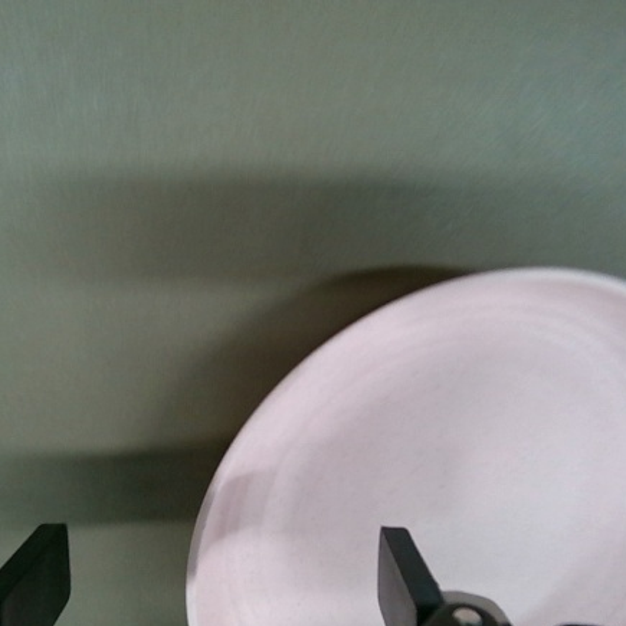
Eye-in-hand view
Q: Left of the end effector or right of it, where's the pink plate at x=484, y=475?
A: right
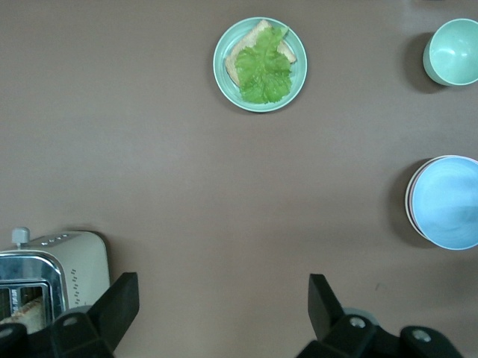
Q: Left of the end effector or right of it, where's the toaster at x=47, y=278?
A: left
